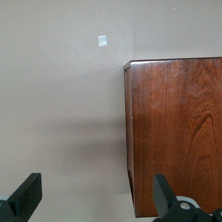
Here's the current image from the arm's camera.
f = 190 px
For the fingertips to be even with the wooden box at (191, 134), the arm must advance 23 centimeters.
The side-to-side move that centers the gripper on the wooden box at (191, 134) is 18 centimeters right.
